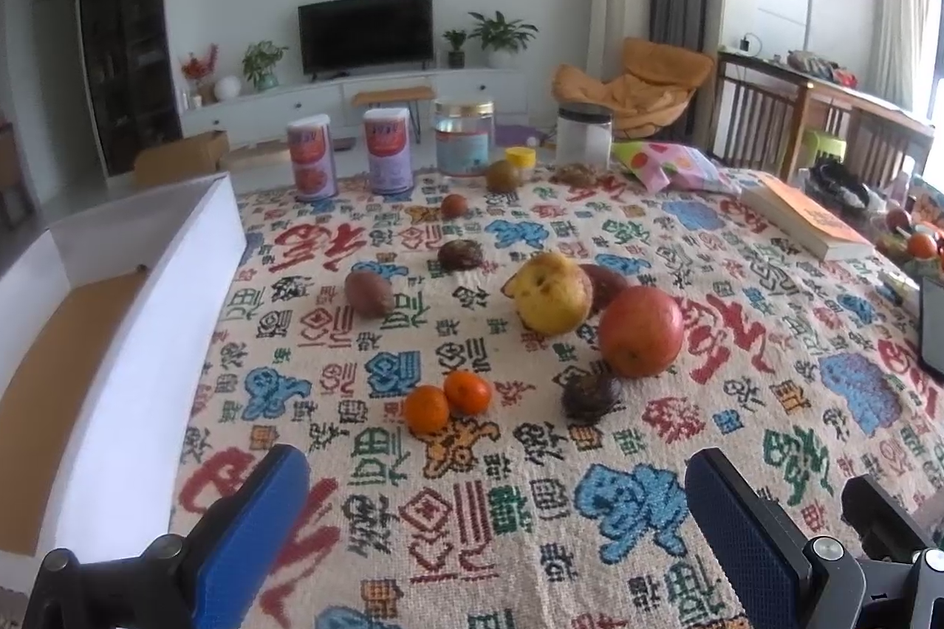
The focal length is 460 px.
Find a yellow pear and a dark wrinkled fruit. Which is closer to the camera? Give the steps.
Yellow pear: pixel (551, 292), depth ~ 35.0 cm
Dark wrinkled fruit: pixel (592, 396), depth ~ 29.4 cm
Compare the depths: 29.4 < 35.0
Closer to the camera: dark wrinkled fruit
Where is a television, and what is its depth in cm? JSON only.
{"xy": [382, 29], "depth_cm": 240.5}
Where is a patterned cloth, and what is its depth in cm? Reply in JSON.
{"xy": [518, 565], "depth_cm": 22.5}
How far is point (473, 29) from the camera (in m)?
2.52
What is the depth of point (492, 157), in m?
0.64
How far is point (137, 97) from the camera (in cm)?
214.7
